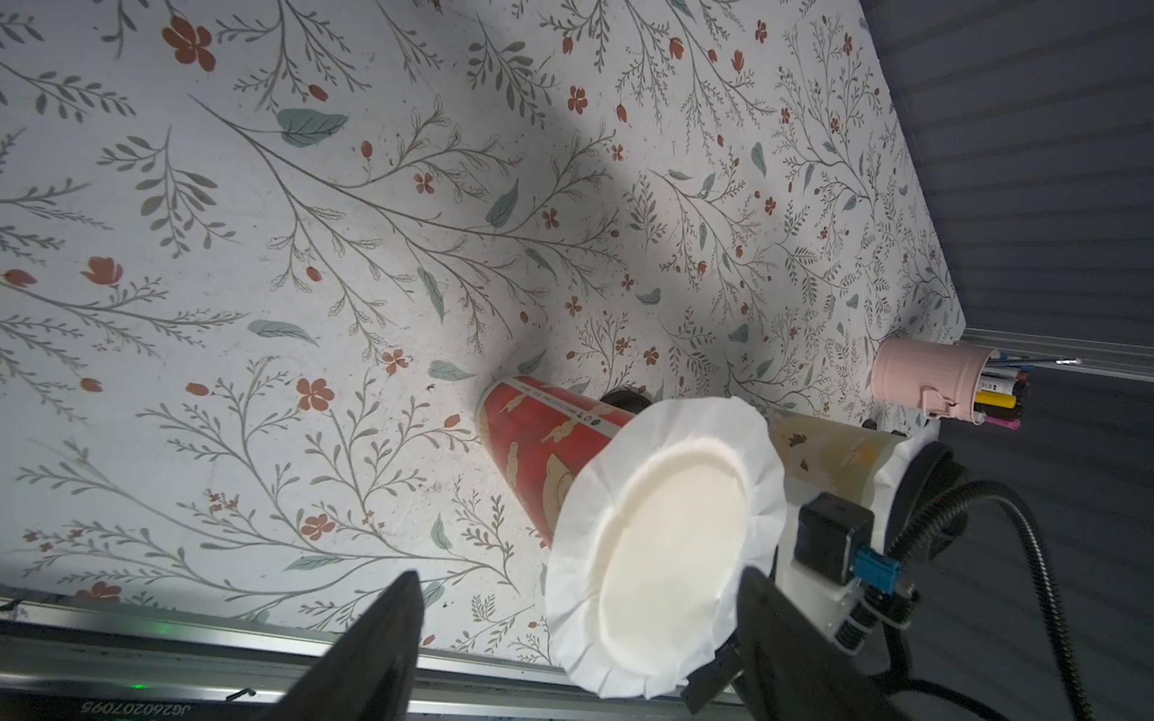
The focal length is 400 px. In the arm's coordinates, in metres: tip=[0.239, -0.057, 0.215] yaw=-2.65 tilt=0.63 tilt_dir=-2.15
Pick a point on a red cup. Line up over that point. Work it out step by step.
Red cup: at (543, 429)
Spot straight below the gripper: (408, 393)
Gap right in the image ≈ 0.046 m
Gap up in the image ≈ -0.002 m
Image right, in the arm's axes = (cos(yaw), sin(yaw)) = (cos(-2.65), sin(-2.65)) = (-0.882, -0.472)
Image up, in the arm's axes = (-sin(yaw), cos(yaw)) = (0.472, -0.882)
Move = gap right × image right + gap up × image up = 0.046 × (-0.882, -0.472) + (-0.002) × (0.472, -0.882) = (-0.042, -0.020) m
New position = tip + move = (0.239, -0.057) + (-0.042, -0.020) = (0.197, -0.077) m
Distance to move = √((-0.042)² + (-0.020)²) = 0.047 m
Already lined up (within 0.02 m)? 0.047 ≥ 0.02, so no
